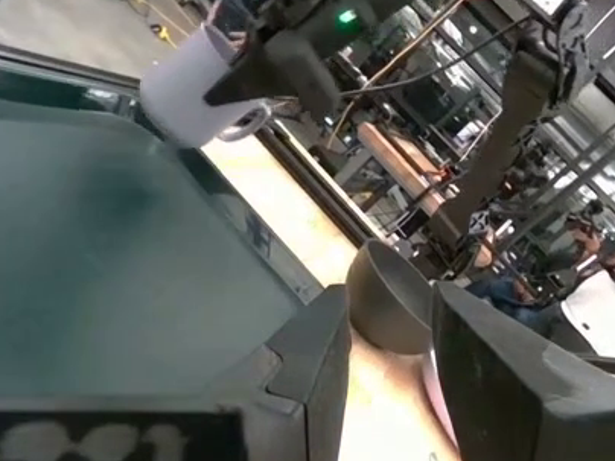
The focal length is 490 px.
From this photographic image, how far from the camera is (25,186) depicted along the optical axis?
34.8cm

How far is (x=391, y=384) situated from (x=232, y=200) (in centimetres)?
26.0

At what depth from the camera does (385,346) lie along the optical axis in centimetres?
54.6

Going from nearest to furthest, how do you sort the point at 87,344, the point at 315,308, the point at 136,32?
1. the point at 315,308
2. the point at 87,344
3. the point at 136,32

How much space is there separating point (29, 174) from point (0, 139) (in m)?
0.034

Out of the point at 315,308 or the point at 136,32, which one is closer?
the point at 315,308

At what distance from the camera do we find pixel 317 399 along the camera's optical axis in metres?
0.063

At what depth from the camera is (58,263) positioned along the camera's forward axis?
0.320m

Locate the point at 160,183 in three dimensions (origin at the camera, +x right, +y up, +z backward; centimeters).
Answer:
(-13.7, 4.5, -47.7)

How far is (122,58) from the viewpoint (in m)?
2.829

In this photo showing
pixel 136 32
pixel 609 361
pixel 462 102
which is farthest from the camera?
pixel 462 102

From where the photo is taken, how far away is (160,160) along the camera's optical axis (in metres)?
0.508

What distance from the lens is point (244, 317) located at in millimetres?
416

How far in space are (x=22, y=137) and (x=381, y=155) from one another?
6.536 feet

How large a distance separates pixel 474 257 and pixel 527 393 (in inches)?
27.20

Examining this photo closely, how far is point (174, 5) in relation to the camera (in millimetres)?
4293

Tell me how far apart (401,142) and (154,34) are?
2076 millimetres

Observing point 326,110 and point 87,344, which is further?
point 326,110

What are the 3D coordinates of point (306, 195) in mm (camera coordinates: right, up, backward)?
(1, 56, -789)

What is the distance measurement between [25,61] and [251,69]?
7.59 inches

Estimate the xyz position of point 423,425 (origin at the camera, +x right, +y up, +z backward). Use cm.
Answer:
(12.2, -20.3, -50.7)

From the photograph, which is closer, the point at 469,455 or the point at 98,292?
the point at 469,455

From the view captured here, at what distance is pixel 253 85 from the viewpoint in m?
0.404
